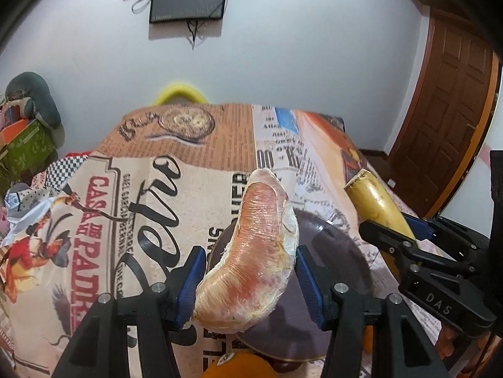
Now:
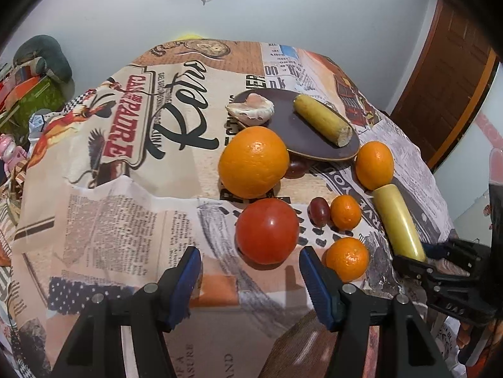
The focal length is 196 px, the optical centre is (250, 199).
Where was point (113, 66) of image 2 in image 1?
[101, 116]
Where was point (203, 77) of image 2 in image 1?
[175, 190]
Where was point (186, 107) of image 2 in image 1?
[151, 268]
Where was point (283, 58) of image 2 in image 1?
[280, 134]
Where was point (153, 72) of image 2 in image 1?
[118, 171]
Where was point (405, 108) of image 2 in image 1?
[403, 145]
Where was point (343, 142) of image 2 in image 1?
hidden
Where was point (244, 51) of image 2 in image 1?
[231, 123]
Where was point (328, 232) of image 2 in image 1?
out of view
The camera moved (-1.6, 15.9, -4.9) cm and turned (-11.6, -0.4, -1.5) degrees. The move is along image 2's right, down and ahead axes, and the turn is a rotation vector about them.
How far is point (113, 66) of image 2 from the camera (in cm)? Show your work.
In image 1: (101, 116)
Lens distortion: too large to triangulate
Depth ≈ 80.3 cm
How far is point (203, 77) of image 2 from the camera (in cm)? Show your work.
In image 1: (175, 190)
Lens distortion: too large to triangulate
Depth ≈ 30.9 cm
